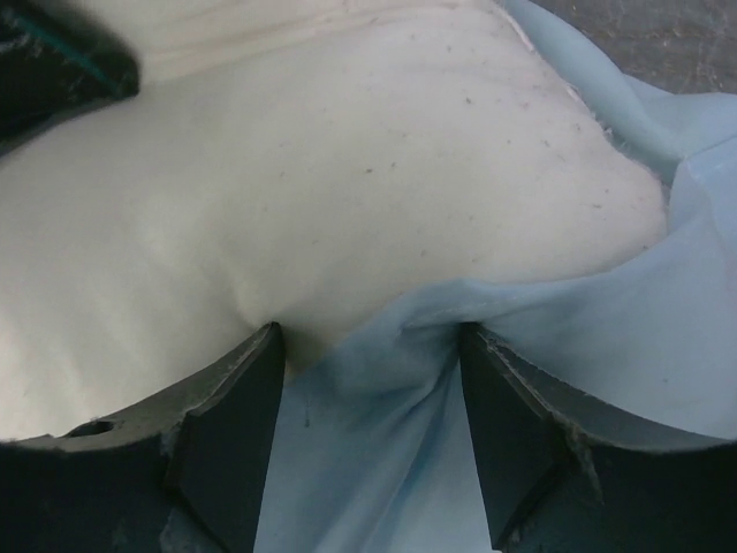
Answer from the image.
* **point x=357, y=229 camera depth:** 13.2 cm
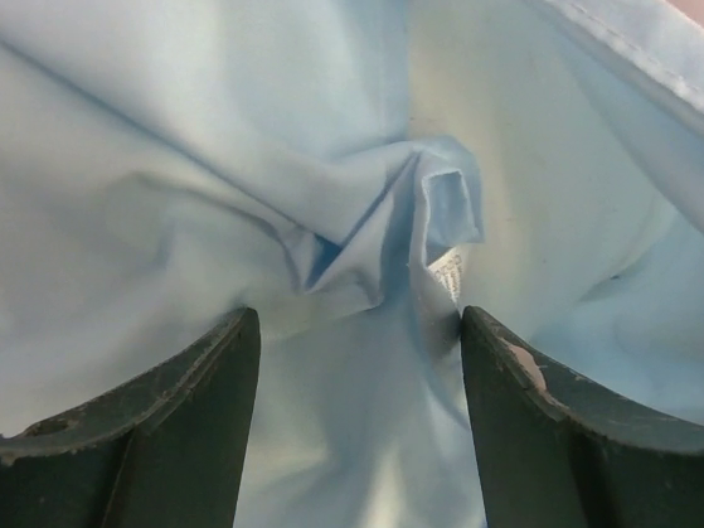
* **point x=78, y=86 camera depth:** 13.8 cm
